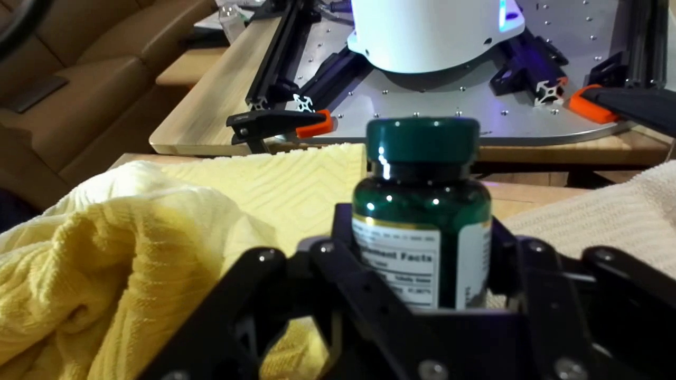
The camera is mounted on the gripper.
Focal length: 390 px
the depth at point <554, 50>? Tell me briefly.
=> 15.3 inches from the camera.
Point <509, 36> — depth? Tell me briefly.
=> The camera is 15.1 inches from point <509, 36>.
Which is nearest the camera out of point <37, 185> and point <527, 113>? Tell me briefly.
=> It looks like point <527, 113> is nearer.
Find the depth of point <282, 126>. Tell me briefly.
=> Roughly 16.2 inches from the viewpoint.
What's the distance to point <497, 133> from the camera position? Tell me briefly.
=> Estimated at 14.3 inches.
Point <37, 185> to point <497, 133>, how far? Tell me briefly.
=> Best guess: 50.2 inches.
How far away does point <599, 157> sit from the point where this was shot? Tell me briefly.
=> Maybe 13.4 inches.
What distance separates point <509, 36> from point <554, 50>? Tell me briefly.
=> I get 1.9 inches.
